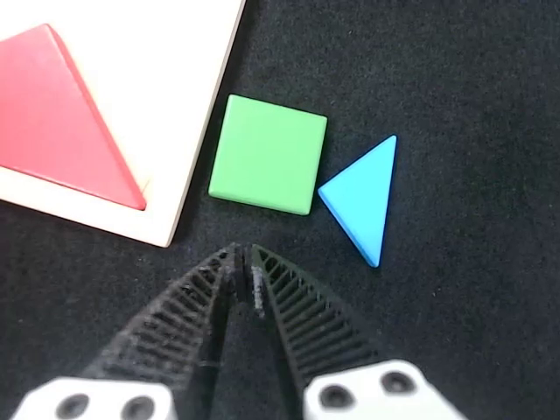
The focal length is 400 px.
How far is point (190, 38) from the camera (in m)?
0.15
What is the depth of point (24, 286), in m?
0.14
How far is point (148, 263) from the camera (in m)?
0.15
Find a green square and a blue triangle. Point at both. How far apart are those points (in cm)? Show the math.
Green square: at (271, 143), depth ≈ 14.3 cm
Blue triangle: at (354, 196), depth ≈ 14.6 cm
Gap across the image ≈ 3.6 cm
Depth gap = 14.6 - 14.3 = 0.3 cm
Distance = sqrt(gap across the image^2 + depth gap^2) = sqrt(3.6^2 + 0.3^2) = 3.6 cm
